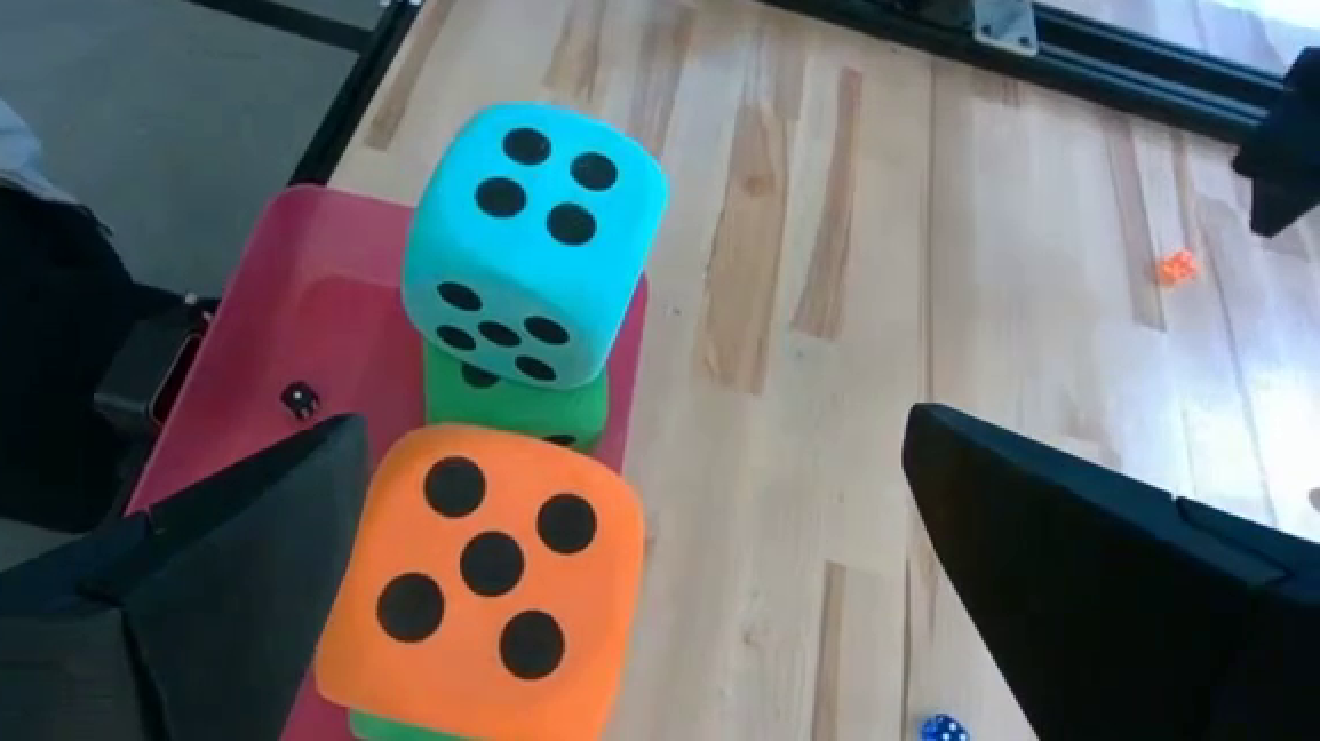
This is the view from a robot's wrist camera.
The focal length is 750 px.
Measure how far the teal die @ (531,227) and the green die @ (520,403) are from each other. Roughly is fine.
about 86mm
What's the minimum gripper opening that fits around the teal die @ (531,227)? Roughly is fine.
about 77mm
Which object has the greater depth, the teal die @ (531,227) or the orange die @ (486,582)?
the teal die
